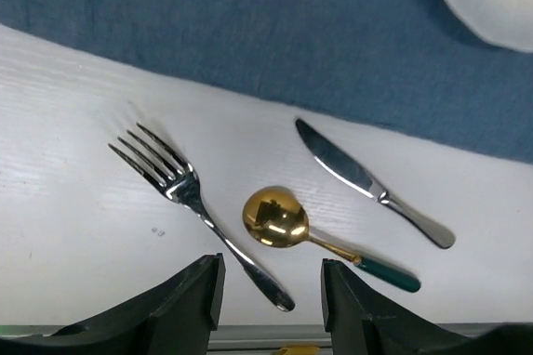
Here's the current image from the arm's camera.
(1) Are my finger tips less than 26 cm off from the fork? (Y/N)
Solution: Y
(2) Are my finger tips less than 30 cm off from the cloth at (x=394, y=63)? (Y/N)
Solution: Y
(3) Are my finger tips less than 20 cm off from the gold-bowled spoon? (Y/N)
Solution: Y
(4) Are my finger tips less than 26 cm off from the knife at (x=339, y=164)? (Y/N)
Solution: Y
